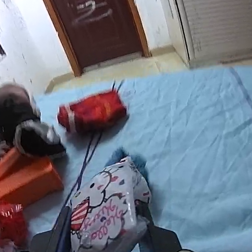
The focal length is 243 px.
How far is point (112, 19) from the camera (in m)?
2.34
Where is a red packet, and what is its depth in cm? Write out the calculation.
Position in the image: (92, 112)
Edge pixels: (61, 125), (123, 103)
Span in pixels = √((123 - 61)² + (125 - 103)²) = 66 px
Physical span ≈ 7.6 cm
Distance from the camera = focal length × physical span / span in pixels = 243 × 7.6 / 66 = 28.0 cm
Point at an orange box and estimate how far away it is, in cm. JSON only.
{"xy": [19, 183], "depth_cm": 19.7}
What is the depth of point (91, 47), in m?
2.55
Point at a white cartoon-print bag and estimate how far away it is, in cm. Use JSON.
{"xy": [106, 215], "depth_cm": 9.7}
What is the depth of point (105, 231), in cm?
9.1
